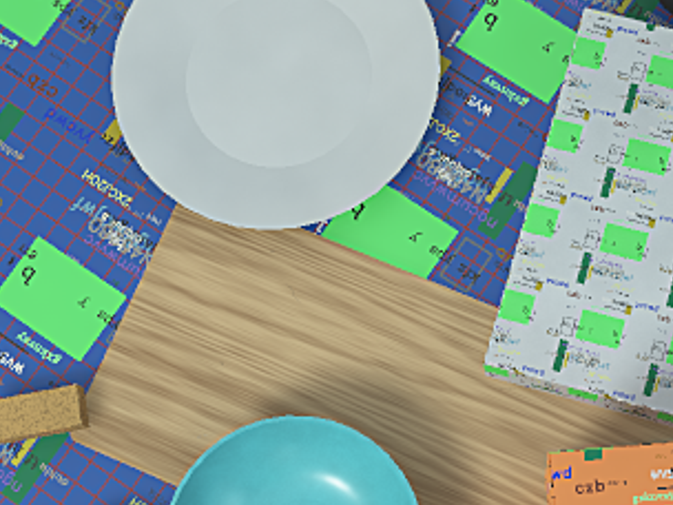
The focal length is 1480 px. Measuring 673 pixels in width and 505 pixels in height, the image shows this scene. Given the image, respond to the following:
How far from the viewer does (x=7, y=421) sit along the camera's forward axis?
3.546 feet

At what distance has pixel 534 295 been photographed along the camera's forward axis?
1.02 m

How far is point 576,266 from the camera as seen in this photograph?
3.351 ft

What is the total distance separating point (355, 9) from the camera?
1.14 metres

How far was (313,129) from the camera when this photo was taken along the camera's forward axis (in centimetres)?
112.4
